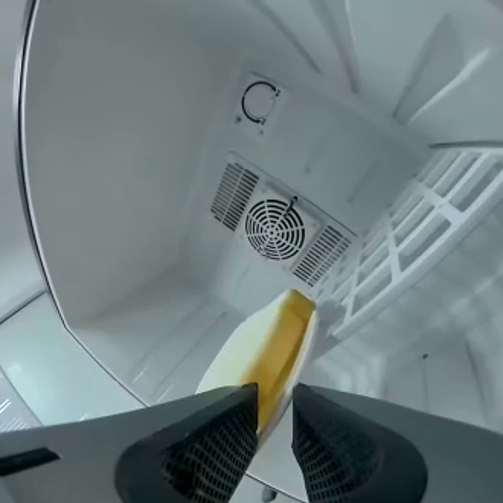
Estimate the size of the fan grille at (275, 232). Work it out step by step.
Actual size ~ 7.9 cm
Edges: (265, 200), (285, 259)
Apparent size = sqrt((285 - 265)**2 + (259 - 200)**2) = 62 px
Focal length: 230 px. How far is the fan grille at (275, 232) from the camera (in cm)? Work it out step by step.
Distance = focal length * actual size / apparent size = 230 * 7.9 / 62 = 29.3 cm
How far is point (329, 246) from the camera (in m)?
0.272
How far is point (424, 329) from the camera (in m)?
0.274
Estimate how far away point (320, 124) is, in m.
0.209
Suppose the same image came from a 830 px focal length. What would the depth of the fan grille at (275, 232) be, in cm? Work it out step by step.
Distance = focal length * actual size / apparent size = 830 * 7.9 / 62 = 105.8 cm
